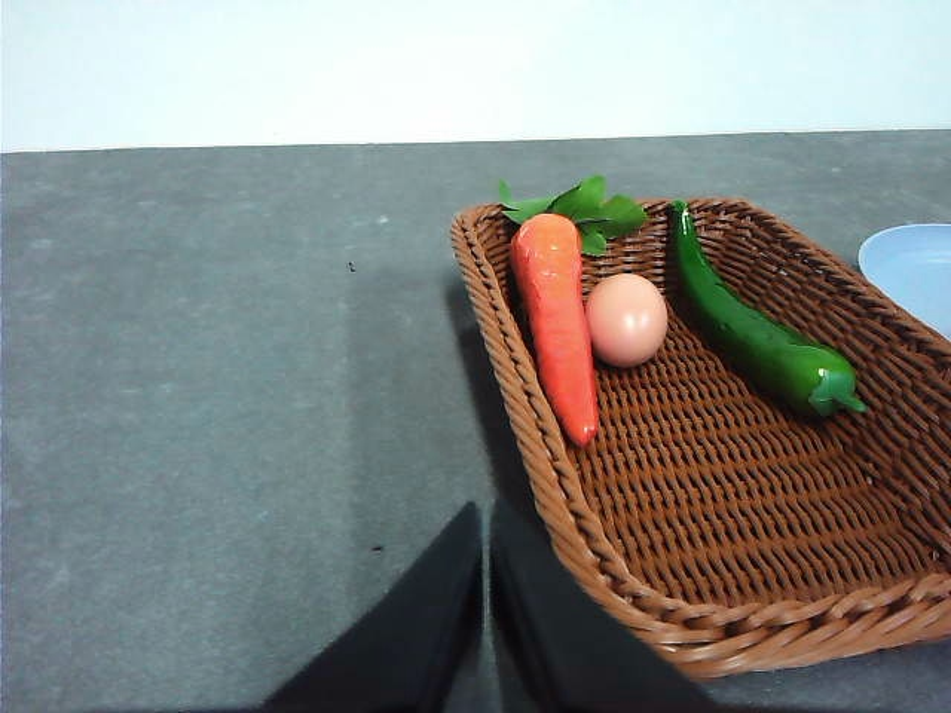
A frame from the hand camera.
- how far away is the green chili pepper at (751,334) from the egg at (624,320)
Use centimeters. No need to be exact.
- 7 cm
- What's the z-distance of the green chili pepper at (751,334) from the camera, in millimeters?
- 342 mm
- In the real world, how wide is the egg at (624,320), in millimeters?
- 42 mm
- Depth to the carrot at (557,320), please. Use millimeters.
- 330 mm
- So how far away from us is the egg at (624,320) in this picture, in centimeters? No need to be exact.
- 34 cm
